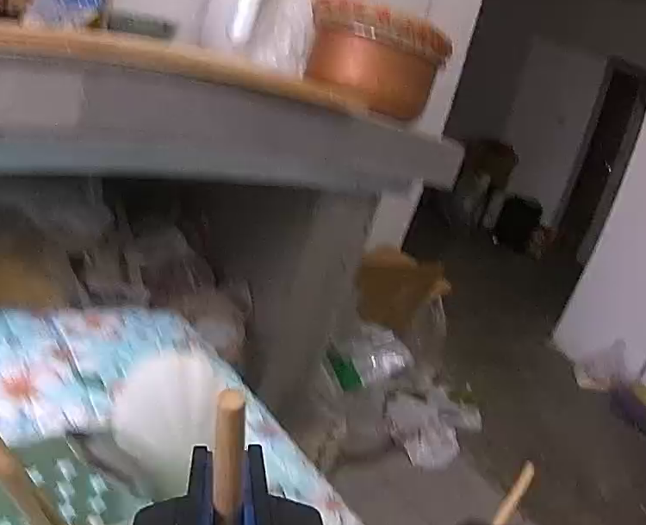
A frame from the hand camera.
camera to pixel x=327, y=287 distance pls
In mm, please. Answer: 843 millimetres
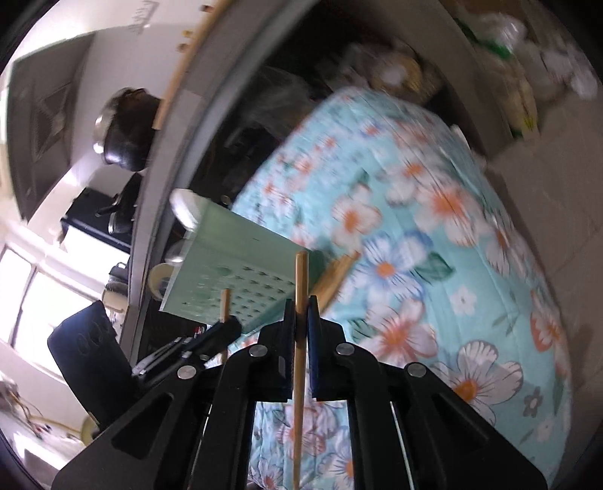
camera to pixel x=146, y=146 distance pls
In mm, please. Answer: 553 millimetres
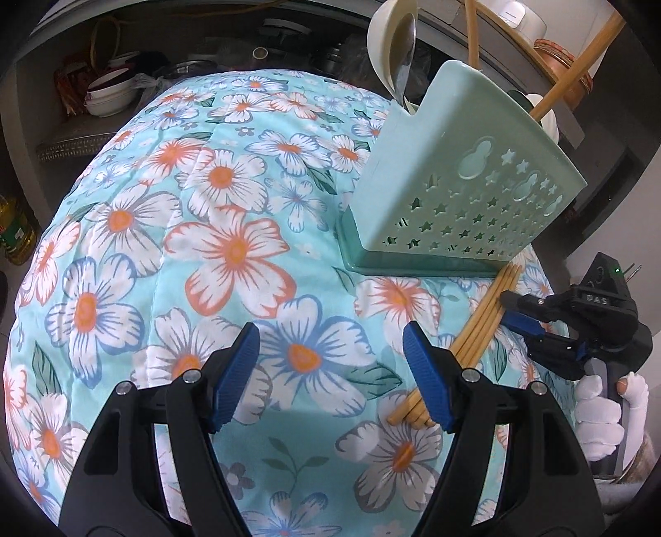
camera to pixel x=378, y=363 distance pls
In mm, please. Answer: 133 millimetres
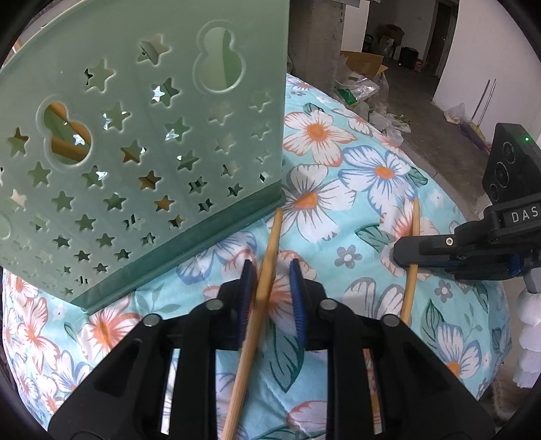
camera to pixel x=410, y=367 distance pls
In mm, please. Answer: 41 millimetres
